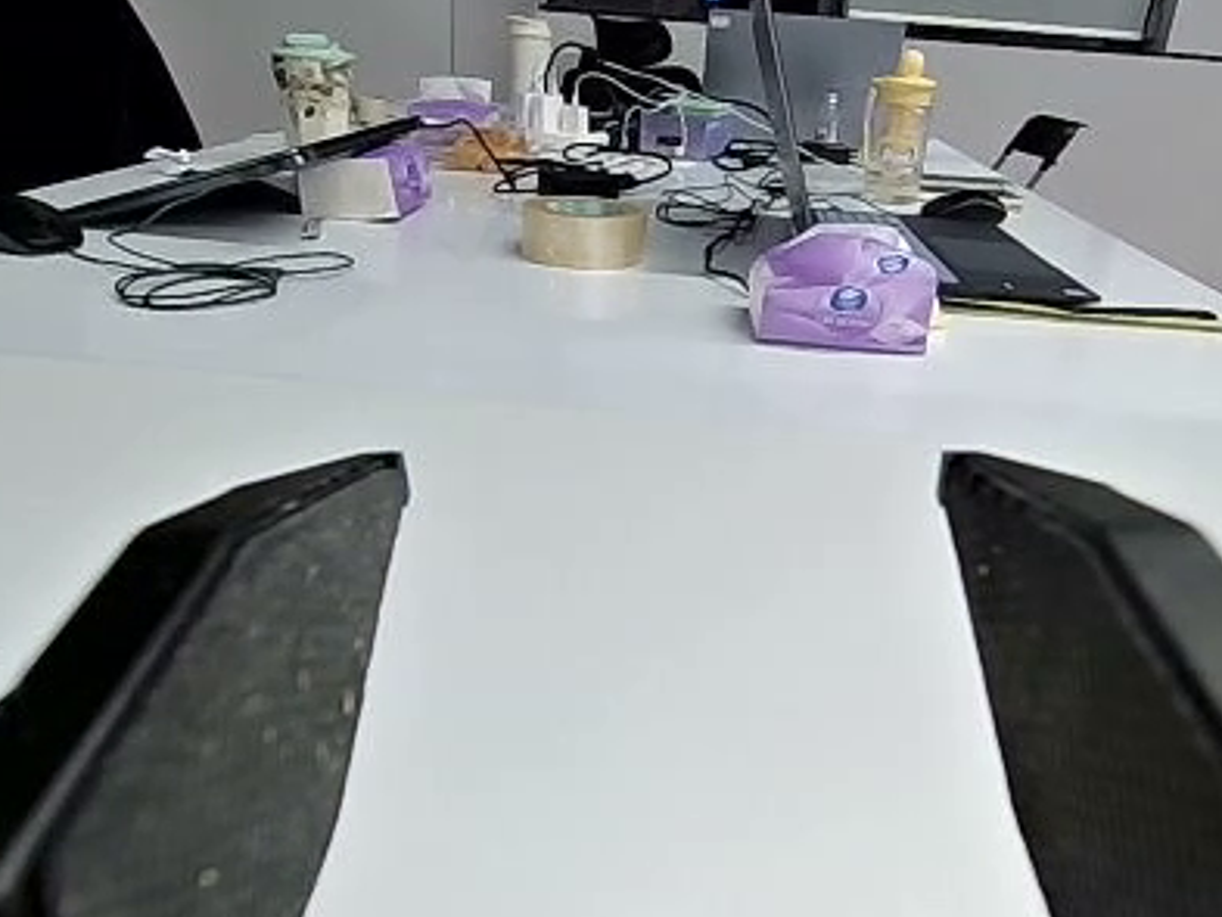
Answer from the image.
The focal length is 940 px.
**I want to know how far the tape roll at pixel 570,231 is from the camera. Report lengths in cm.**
79.4 centimetres

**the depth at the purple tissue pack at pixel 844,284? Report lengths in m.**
0.625 metres

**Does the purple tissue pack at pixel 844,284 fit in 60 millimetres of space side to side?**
no

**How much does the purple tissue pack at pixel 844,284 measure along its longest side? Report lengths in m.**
0.125 metres

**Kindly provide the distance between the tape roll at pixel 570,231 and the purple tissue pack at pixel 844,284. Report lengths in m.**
0.274 metres

